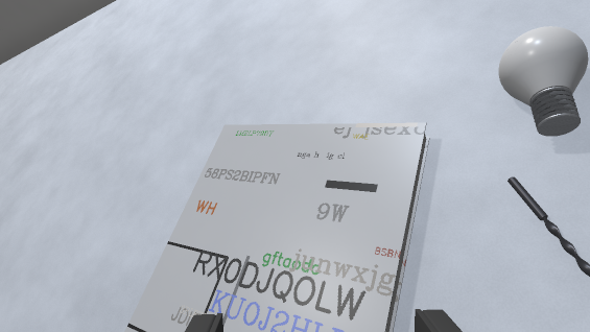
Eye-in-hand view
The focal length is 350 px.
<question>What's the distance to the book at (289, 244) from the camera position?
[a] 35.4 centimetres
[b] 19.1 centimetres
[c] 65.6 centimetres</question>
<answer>[b]</answer>
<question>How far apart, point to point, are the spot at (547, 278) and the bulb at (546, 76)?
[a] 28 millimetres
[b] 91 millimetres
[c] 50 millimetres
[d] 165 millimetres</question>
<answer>[b]</answer>
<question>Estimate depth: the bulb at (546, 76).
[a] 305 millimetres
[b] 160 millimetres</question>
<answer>[b]</answer>
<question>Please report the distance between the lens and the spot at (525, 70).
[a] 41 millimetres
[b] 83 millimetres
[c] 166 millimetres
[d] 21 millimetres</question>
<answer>[c]</answer>
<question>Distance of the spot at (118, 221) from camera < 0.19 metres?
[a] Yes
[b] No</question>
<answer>[b]</answer>
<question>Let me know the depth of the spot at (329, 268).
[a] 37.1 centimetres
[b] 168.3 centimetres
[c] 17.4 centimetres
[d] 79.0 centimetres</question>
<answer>[c]</answer>
